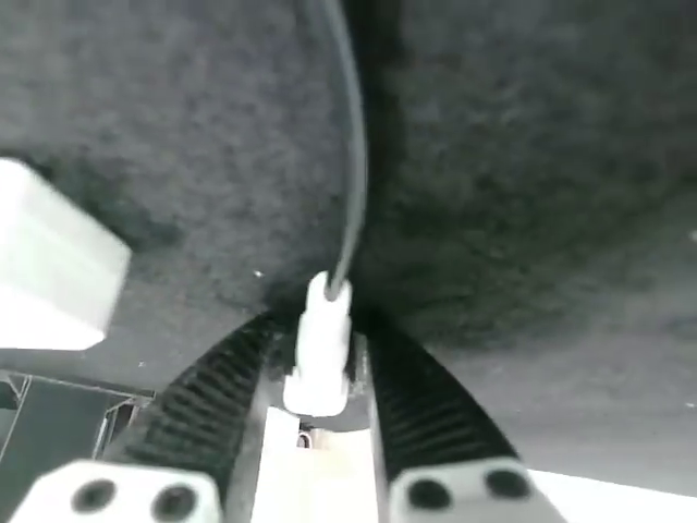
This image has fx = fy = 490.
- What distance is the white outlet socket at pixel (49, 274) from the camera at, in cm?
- Estimated at 7.7 cm.
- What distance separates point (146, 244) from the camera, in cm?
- Point (146, 244) sits about 9.5 cm away.
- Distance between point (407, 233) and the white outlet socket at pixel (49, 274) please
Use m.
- 0.057 m or so.
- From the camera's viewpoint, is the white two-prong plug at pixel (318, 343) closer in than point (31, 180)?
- no
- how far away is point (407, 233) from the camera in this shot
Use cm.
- 8.1 cm or so.
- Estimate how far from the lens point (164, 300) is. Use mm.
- I'd estimate 122 mm.
